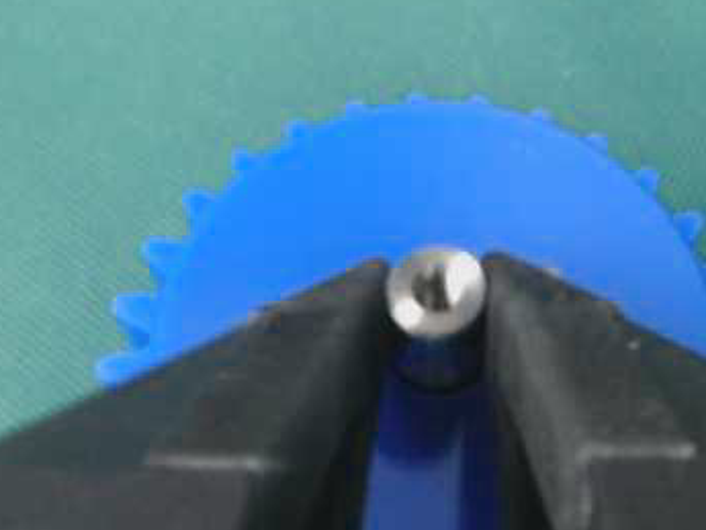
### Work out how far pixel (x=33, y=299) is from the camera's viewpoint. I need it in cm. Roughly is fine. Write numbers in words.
Twenty centimetres

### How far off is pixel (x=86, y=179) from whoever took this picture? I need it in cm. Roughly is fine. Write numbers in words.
Twenty-one centimetres

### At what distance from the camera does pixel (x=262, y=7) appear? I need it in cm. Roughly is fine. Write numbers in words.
Twenty-two centimetres

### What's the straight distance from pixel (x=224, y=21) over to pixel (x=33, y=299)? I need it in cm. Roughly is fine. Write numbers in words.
Six centimetres

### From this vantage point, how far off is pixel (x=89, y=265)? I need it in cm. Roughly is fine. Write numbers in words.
Twenty centimetres

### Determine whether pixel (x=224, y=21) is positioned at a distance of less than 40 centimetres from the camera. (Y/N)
Y

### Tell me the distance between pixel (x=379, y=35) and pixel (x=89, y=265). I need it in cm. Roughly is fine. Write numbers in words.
Six centimetres

